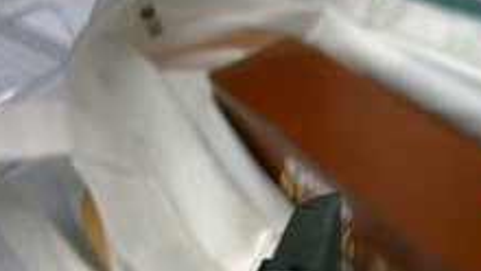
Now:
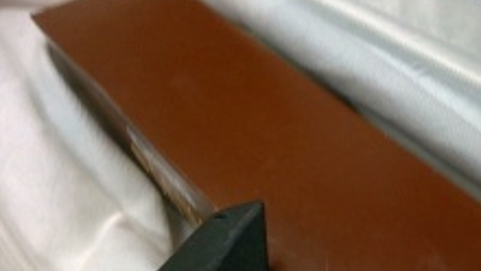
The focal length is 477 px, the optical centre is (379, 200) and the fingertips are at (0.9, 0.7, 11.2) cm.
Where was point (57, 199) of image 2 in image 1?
[225, 217]
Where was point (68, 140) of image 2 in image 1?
[231, 172]
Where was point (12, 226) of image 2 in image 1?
[194, 237]
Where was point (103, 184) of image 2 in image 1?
[257, 206]
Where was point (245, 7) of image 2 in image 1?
[376, 64]
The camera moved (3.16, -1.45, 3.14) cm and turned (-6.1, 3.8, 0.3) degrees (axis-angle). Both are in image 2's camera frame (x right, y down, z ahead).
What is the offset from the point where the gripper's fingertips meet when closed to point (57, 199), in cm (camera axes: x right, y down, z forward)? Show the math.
Match in image 1: (225, 217)
Lens distortion: small
Without the rotation = (225, 217) rotated by (6.1, -3.8, -0.3) degrees = (189, 167)
Disparity in x = 189 − 57 = 132 px
Pixels from centre = 189 − 379 = -190 px
Depth = (focal length × move right − pixels from centre × move ahead) ÷ disparity = (477 × 3.16 − (-190) × 3.14) ÷ 132 = (1507.32 − (-596.6)) ÷ 132 = 2103.92 ÷ 132 = 15.9 cm
Right of the camera = (x − centre x) × depth ÷ focal length = (57 − 379) × 15.9 ÷ 477 = -10.7 cm
Down from the camera = (y − centre y) × depth ÷ focal length = (199 − 200) × 15.9 ÷ 477 = 0.0 cm
Offset = (right, down, depth) − fingertips = (-10.7, 0.0, 15.9) − (0.9, 0.7, 11.2) = (-11.6, -0.7, 4.7) cm
Is that point where the fingertips would close? no
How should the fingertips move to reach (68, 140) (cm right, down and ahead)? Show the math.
Match in image 1: (231, 172)
Lens distortion: small
Without the rotation = (231, 172) rotated by (6.1, -3.8, -0.3) degrees = (193, 120)
Disparity in x = 193 − 68 = 125 px
Pixels from centre = 193 − 379 = -186 px
Depth = (focal length × move right − pixels from centre × move ahead) ÷ disparity = (477 × 3.16 − (-186) × 3.14) ÷ 125 = (1507.32 − (-584.04)) ÷ 125 = 2091.36 ÷ 125 = 16.7 cm
Right of the camera = (x − centre x) × depth ÷ focal length = (68 − 379) × 16.7 ÷ 477 = -10.9 cm
Down from the camera = (y − centre y) × depth ÷ focal length = (140 − 200) × 16.7 ÷ 477 = -2.1 cm
Offset = (right, down, depth) − fingertips = (-10.9, -2.1, 16.7) − (0.9, 0.7, 11.2) = (-11.8, -2.8, 5.5) cm
Is that point where the fingertips would close? no
